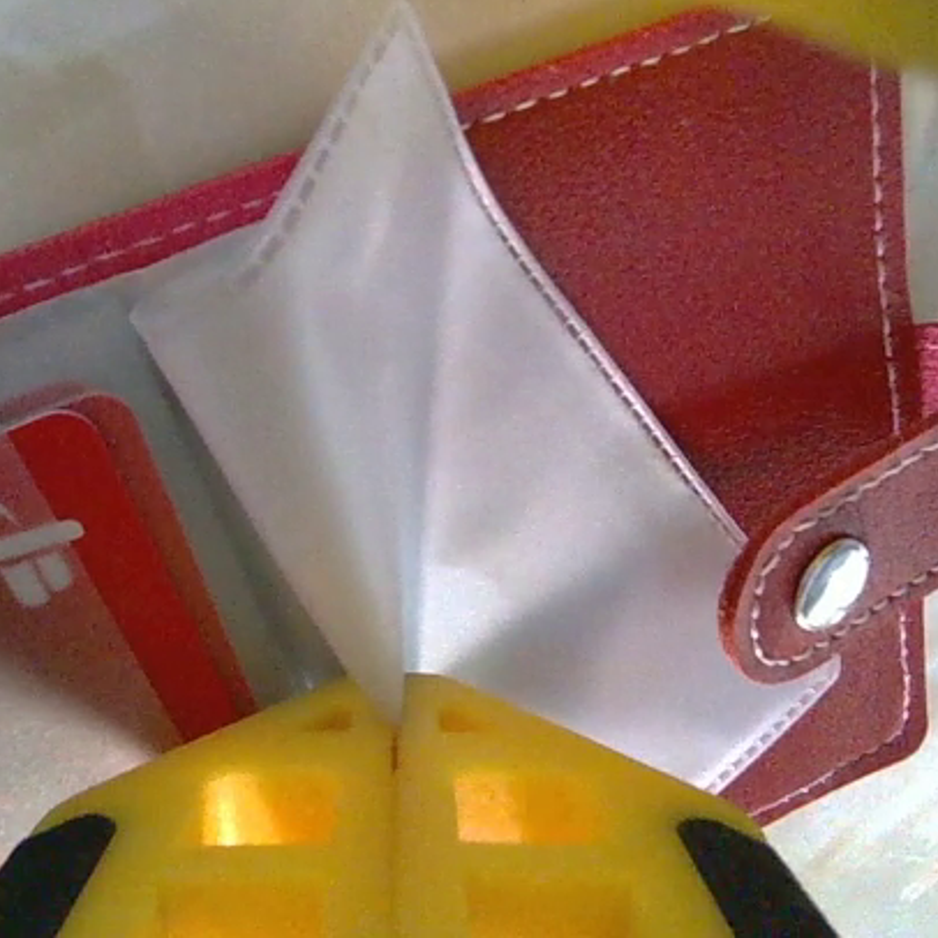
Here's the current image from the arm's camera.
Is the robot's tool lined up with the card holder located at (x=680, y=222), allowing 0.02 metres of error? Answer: No.
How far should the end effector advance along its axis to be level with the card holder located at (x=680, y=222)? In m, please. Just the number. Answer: 0.018
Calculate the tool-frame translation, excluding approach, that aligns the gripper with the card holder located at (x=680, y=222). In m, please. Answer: right 0.028, up 0.048
